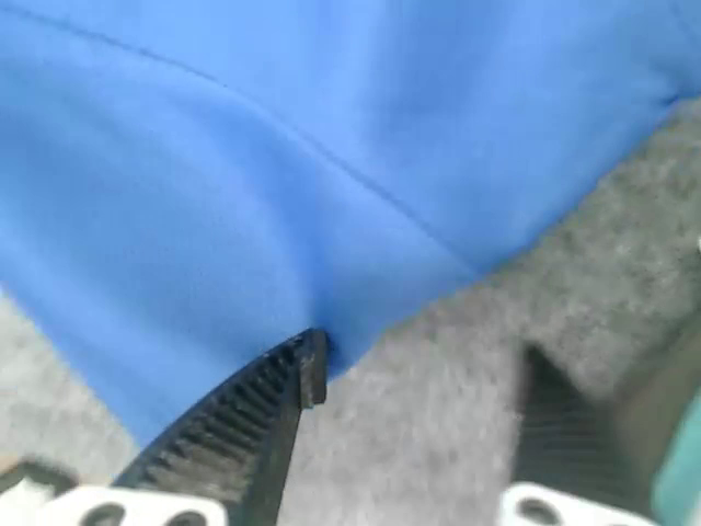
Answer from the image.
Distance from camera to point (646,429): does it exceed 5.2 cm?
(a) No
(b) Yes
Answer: (b) Yes
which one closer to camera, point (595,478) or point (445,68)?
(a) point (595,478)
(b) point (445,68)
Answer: (a) point (595,478)
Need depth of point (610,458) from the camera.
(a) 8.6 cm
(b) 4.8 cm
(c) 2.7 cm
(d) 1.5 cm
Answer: (a) 8.6 cm
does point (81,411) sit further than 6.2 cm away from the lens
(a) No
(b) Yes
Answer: (b) Yes
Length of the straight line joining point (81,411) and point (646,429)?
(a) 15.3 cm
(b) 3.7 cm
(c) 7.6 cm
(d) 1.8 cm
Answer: (a) 15.3 cm
